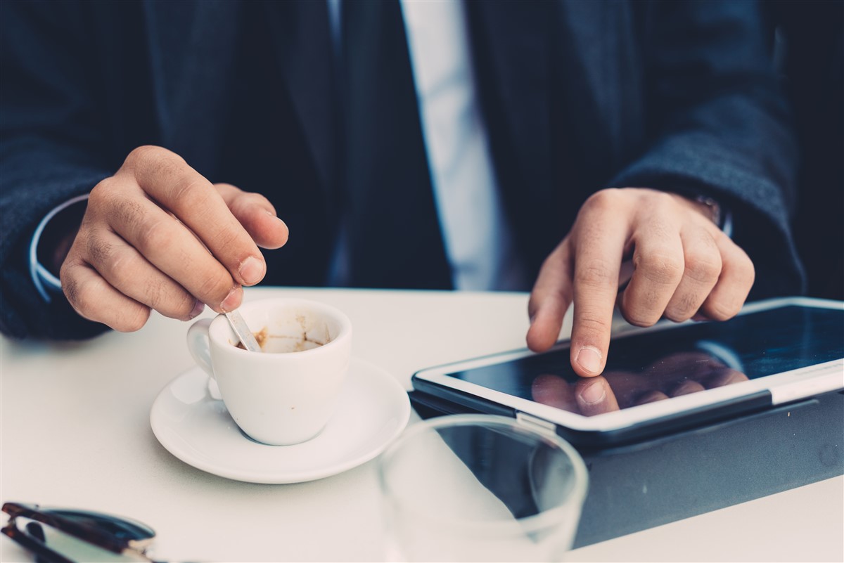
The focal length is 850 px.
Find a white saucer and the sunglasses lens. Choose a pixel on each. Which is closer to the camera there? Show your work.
White saucer: at (281, 464), depth: about 39.2 cm
Sunglasses lens: at (107, 524), depth: about 33.8 cm
Depths: 33.8 < 39.2
Closer to the camera: sunglasses lens
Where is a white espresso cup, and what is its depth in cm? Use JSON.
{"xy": [282, 367], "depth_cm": 38.9}
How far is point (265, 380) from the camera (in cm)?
39.2
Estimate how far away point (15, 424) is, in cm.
43.9
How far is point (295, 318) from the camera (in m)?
0.458
